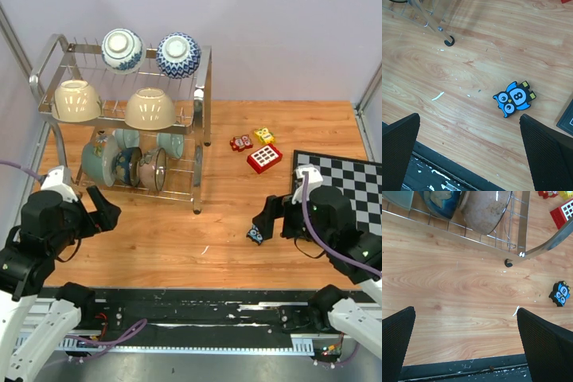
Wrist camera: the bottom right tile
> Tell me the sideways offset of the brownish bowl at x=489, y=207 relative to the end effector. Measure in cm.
Right: 3.5 centimetres
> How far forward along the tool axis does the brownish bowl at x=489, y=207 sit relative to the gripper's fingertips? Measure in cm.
20.0 centimetres
